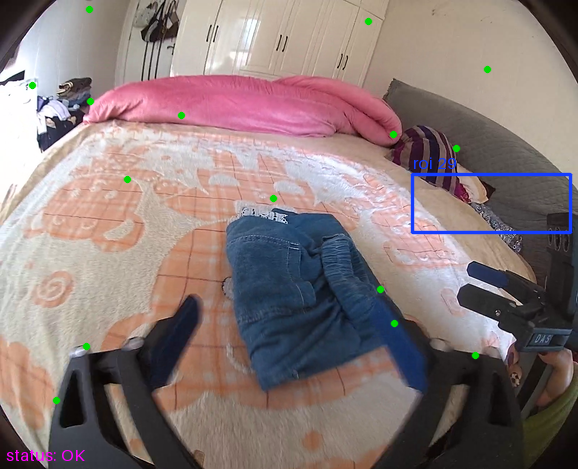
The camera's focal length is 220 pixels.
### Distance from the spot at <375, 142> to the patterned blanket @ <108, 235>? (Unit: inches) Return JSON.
{"estimate_in": 52.4}

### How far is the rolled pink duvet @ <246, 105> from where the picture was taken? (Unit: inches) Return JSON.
{"estimate_in": 26.5}

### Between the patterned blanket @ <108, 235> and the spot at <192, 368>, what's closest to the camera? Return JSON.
{"estimate": "spot at <192, 368>"}

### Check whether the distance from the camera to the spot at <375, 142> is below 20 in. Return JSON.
{"estimate": false}

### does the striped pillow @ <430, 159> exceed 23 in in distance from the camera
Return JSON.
{"estimate": true}

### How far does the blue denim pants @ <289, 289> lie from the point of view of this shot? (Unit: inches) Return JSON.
{"estimate_in": 7.5}

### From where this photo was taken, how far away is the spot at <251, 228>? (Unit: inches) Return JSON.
{"estimate_in": 9.9}

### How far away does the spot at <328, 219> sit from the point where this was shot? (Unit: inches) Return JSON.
{"estimate_in": 13.8}

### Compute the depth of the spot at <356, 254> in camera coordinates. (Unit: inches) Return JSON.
{"estimate_in": 10.7}

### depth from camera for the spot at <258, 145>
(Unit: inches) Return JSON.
{"estimate_in": 23.0}

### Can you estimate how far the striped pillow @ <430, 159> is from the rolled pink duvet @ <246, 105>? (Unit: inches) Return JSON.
{"estimate_in": 34.8}

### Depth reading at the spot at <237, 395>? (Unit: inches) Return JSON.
{"estimate_in": 5.8}

